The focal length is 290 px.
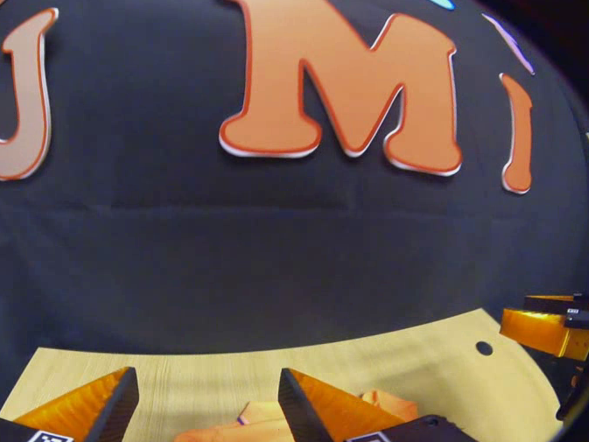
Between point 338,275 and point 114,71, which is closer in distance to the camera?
point 114,71

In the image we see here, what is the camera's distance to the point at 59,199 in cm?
26.0

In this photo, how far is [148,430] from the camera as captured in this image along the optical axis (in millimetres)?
260

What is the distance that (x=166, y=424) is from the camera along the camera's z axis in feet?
0.930

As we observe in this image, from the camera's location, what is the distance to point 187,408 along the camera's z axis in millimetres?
326

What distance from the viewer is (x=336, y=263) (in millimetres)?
406

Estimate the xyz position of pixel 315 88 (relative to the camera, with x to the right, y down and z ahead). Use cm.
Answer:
(3.6, -17.4, 29.6)

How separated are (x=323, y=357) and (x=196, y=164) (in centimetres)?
45.1

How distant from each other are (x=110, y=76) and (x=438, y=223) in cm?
52.7

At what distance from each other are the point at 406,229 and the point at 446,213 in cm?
9.2

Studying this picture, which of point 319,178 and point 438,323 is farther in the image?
point 438,323

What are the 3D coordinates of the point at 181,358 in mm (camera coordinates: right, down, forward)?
(-200, 294, 435)

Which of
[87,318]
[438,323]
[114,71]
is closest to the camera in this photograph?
[114,71]

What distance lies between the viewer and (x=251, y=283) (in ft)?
1.225

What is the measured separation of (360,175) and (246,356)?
16.09 inches

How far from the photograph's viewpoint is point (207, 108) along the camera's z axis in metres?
0.279

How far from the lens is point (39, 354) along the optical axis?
327mm
